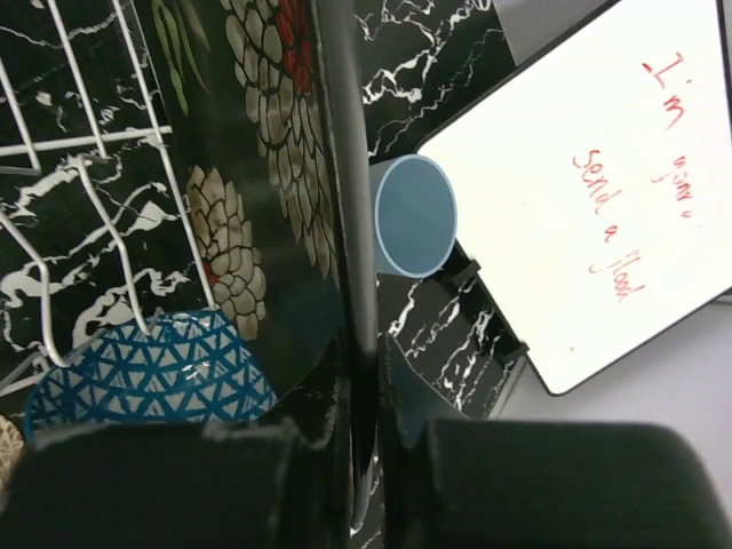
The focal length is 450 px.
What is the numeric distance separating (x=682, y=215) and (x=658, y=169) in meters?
0.076

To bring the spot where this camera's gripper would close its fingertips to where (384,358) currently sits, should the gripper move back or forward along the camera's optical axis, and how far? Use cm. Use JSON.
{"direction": "back", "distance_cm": 3.9}

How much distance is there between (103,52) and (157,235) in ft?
0.355

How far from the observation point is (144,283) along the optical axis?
0.278m

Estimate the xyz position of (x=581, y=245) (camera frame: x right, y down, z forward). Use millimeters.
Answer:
(225, -36, 476)

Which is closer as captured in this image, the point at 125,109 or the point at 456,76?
the point at 125,109

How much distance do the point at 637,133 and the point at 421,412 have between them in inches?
17.74

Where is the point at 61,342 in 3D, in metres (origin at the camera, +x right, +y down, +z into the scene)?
(-0.175, 0.036, 0.251)

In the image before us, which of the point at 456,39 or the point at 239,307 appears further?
the point at 456,39

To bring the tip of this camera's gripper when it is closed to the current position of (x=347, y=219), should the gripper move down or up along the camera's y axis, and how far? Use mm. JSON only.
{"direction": "up", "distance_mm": 32}

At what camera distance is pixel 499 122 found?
0.385 meters

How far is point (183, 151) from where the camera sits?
272 mm

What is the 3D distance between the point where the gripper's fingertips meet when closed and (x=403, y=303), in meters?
0.287

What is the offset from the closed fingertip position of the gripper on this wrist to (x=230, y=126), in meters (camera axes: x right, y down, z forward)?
(-0.060, -0.087, 0.047)

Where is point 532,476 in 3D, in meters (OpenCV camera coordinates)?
(0.011, 0.014, 0.031)

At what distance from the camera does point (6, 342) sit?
0.770 ft

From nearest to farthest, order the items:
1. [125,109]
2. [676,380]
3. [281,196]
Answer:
[281,196] < [125,109] < [676,380]

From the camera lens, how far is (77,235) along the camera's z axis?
253 millimetres

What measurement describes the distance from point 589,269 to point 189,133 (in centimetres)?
42.9

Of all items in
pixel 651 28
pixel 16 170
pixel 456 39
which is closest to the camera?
pixel 16 170

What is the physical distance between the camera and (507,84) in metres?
0.370

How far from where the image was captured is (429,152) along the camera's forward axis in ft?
1.258

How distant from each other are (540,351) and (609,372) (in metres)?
0.144

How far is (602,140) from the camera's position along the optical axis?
1.367 feet

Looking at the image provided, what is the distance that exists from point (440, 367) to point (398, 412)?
16.18 inches

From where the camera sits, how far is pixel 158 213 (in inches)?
11.06

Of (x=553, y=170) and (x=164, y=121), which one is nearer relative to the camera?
(x=164, y=121)
